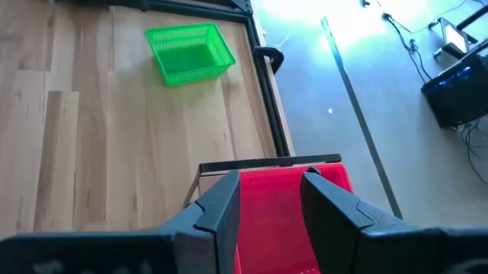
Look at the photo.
Question: Is the red basket @ (271,221) less than 0.14 m away from the gripper tips or not?
a) Yes
b) No
Answer: b

